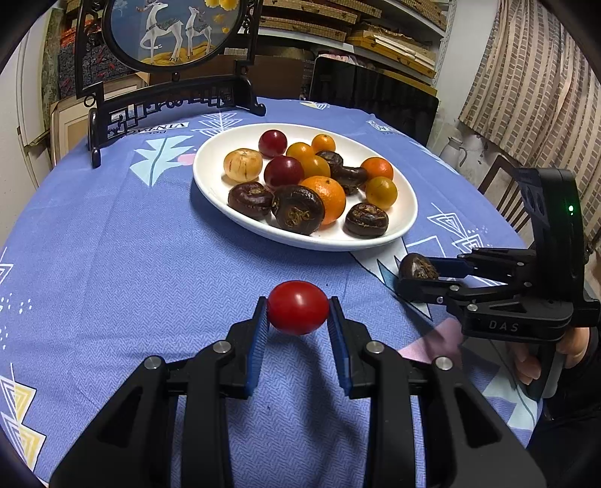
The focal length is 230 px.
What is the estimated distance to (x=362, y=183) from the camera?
25.0cm

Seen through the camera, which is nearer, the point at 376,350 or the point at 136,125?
the point at 376,350

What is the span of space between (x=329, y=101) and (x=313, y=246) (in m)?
1.215

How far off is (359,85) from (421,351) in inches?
53.51

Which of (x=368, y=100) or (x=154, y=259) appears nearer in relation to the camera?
(x=154, y=259)

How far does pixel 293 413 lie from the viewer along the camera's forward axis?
106 mm

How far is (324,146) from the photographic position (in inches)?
11.48

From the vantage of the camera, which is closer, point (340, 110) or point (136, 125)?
point (136, 125)

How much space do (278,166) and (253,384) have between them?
0.191 metres

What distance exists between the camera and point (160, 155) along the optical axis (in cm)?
27.4

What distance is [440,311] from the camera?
6.83 inches

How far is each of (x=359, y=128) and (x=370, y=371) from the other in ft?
1.866

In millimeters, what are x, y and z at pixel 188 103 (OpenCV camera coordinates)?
(-231, -307, 382)

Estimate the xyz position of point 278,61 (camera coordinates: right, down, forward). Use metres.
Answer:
(-0.098, -0.968, 0.909)

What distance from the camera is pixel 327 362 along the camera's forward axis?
0.133 metres

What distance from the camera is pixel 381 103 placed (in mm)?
1144

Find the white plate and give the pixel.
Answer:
(404, 217)

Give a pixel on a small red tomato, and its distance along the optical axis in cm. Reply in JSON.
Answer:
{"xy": [298, 312], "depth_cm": 10.5}

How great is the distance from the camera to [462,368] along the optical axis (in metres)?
0.134
